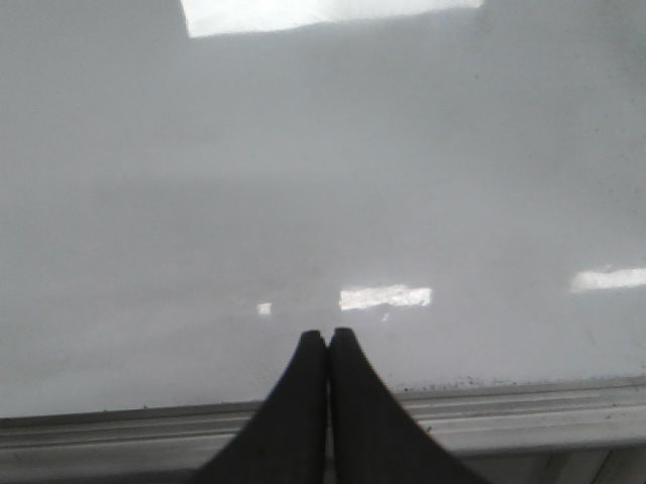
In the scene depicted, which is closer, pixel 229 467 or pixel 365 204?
pixel 229 467

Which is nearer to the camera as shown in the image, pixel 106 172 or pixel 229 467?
pixel 229 467

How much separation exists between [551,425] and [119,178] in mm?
171

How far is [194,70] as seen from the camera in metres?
0.179

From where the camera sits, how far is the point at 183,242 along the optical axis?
175 mm

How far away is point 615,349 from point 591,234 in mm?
41

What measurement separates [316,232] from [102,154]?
8.0 cm

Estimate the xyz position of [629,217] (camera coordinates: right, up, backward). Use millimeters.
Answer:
(108, 5, -178)

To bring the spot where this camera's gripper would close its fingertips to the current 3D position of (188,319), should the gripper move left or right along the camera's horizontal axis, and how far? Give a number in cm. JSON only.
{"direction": "left", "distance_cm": 4.9}

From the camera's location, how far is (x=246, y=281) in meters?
0.175

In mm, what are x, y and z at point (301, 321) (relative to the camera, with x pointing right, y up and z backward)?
(-9, -32, -174)

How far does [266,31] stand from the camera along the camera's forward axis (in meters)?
0.181

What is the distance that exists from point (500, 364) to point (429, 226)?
53mm

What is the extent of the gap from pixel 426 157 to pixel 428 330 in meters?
0.062

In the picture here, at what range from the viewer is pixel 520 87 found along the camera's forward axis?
18.3 centimetres

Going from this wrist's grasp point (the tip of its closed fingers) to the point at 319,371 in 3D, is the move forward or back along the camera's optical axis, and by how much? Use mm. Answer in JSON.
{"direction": "back", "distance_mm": 26}

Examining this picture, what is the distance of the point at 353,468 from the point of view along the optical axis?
6.3 centimetres

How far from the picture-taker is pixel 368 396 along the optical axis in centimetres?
8.2

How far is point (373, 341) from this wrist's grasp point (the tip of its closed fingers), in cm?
5.8

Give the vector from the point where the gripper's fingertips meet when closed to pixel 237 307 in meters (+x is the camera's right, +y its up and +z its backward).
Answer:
(-0.032, 0.005, -0.057)

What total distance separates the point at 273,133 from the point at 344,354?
10.4cm

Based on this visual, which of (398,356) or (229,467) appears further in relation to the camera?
(398,356)

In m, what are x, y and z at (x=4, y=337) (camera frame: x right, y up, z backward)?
(-0.110, -0.036, -0.170)

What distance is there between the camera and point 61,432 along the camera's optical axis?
0.535 feet

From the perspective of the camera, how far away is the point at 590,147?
181 millimetres
